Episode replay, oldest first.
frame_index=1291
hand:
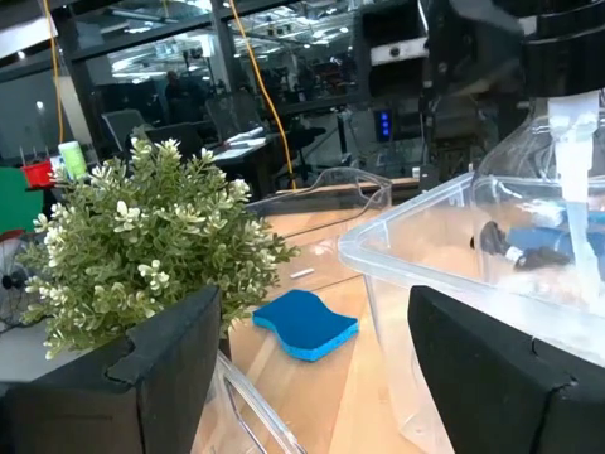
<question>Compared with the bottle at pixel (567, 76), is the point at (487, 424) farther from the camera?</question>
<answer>no</answer>
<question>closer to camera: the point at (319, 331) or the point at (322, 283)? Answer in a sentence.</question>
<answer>Of the point at (319, 331) and the point at (322, 283), the lower depth value goes to the point at (319, 331).</answer>
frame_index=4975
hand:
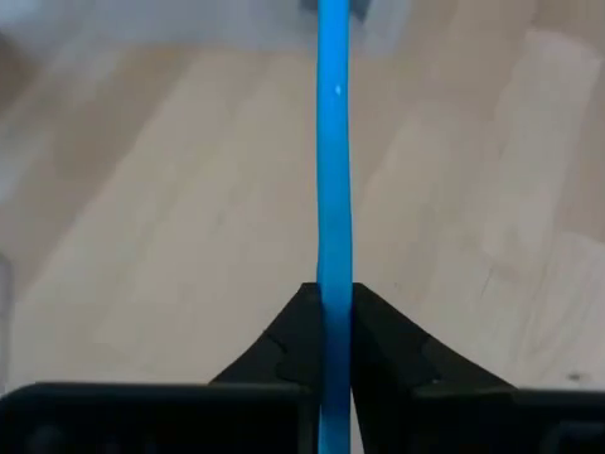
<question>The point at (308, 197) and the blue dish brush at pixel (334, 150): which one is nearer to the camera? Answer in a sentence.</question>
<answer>Of the blue dish brush at pixel (334, 150) and the point at (308, 197), the one nearer the lens is the blue dish brush at pixel (334, 150).</answer>
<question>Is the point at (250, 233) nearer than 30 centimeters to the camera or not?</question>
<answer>yes</answer>
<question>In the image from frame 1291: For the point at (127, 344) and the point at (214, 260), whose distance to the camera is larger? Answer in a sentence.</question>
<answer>Depth comparison of the point at (127, 344) and the point at (214, 260): the farther is the point at (214, 260).</answer>
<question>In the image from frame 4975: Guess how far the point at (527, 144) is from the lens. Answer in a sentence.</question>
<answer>The camera sees the point at (527, 144) at a depth of 24.9 centimeters.</answer>
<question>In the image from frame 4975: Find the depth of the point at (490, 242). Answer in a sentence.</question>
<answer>The point at (490, 242) appears at a camera distance of 22.5 centimeters.</answer>
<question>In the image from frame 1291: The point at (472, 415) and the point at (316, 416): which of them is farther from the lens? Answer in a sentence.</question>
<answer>Comparing the point at (316, 416) and the point at (472, 415), the more distant object is the point at (316, 416).</answer>
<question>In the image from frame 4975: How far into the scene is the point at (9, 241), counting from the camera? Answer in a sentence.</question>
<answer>From where the picture was taken, the point at (9, 241) is about 22.3 centimeters away.</answer>
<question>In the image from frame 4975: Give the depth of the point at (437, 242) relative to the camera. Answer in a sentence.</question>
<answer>The z-distance from the camera to the point at (437, 242) is 22.4 centimeters.</answer>
